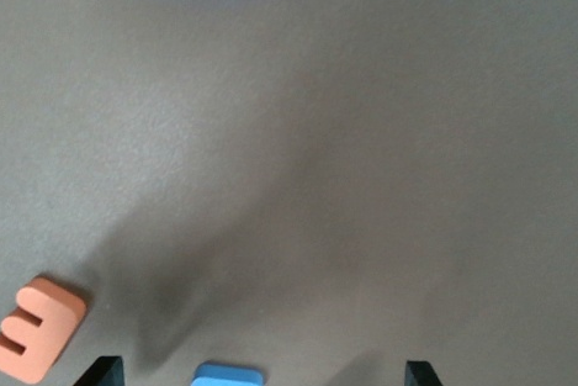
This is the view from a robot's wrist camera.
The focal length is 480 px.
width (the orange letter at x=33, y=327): 2.0 centimetres
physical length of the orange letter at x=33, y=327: 3.4 centimetres
